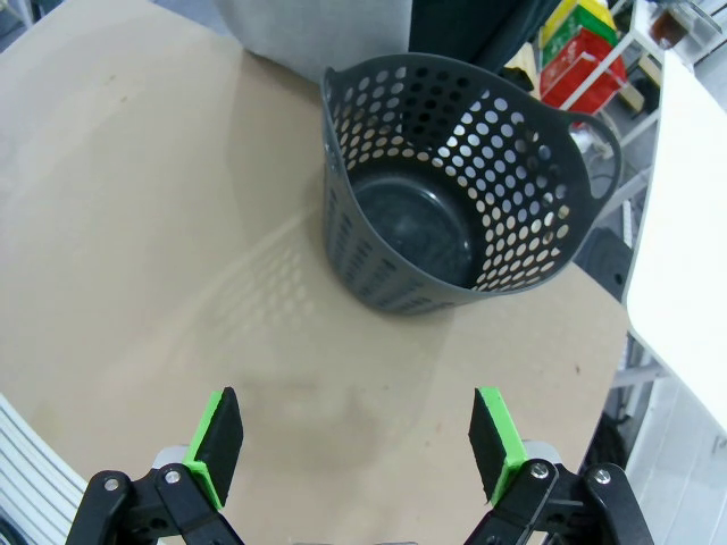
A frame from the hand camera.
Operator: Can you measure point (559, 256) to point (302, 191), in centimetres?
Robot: 30.5 centimetres.
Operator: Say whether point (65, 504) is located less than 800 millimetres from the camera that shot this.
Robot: Yes.
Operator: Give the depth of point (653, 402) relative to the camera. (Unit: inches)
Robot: 56.0 inches.
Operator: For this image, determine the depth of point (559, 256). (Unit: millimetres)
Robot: 330 millimetres.
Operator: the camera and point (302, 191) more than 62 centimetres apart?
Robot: No.
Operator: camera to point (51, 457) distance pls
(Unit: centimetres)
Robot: 33.5 centimetres.
